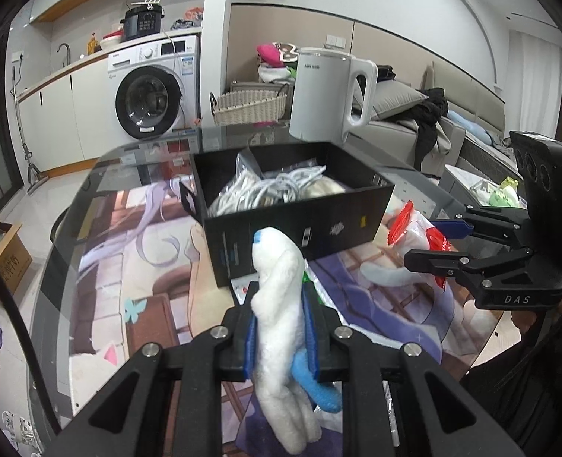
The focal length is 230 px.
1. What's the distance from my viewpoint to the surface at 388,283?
The distance from the camera to the surface at 388,283 comes out to 201 millimeters.
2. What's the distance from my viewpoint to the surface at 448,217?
The distance from the camera to the surface at 448,217 comes out to 320 millimeters.
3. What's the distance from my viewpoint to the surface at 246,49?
The distance from the camera to the surface at 246,49 comes out to 1404 millimeters.
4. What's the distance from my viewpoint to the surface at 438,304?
The distance from the camera to the surface at 438,304 comes out to 180 millimeters.
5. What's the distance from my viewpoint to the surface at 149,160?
The distance from the camera to the surface at 149,160 comes out to 389 millimeters.
